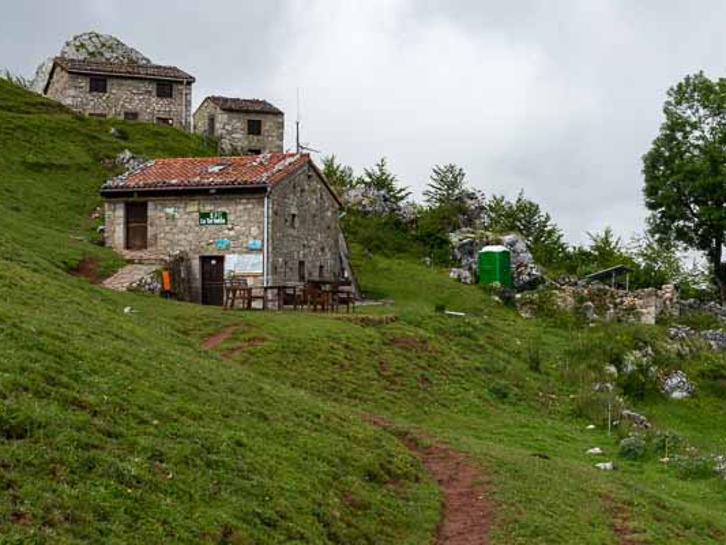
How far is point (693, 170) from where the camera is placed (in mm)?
54327

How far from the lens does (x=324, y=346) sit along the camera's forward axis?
27.4 meters

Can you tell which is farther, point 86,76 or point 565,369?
point 86,76

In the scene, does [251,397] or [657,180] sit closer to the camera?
[251,397]

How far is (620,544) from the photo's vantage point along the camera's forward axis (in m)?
15.3

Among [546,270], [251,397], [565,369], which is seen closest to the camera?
[251,397]

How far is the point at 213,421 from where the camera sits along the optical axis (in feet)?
47.2

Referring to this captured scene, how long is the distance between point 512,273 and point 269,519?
39892mm

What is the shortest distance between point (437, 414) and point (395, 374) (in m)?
2.67

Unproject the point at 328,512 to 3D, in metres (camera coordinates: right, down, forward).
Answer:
(-0.50, 3.50, 12.84)

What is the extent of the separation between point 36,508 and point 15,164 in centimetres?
4186

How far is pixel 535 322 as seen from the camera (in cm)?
4292

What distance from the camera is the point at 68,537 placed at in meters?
8.91

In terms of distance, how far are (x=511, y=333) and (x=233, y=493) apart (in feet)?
90.2

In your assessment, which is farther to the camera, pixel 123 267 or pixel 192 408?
pixel 123 267

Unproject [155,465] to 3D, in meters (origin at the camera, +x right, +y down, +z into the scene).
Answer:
(-2.71, 2.52, 11.55)

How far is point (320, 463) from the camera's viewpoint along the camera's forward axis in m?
14.7

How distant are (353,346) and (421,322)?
7.00 m

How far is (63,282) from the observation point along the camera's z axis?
26.4 m

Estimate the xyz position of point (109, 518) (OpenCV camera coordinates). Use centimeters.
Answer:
(-278, 270, 969)

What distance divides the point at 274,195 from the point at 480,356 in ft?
37.0

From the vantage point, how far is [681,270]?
70.2m

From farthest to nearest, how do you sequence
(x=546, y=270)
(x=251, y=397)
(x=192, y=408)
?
(x=546, y=270) → (x=251, y=397) → (x=192, y=408)
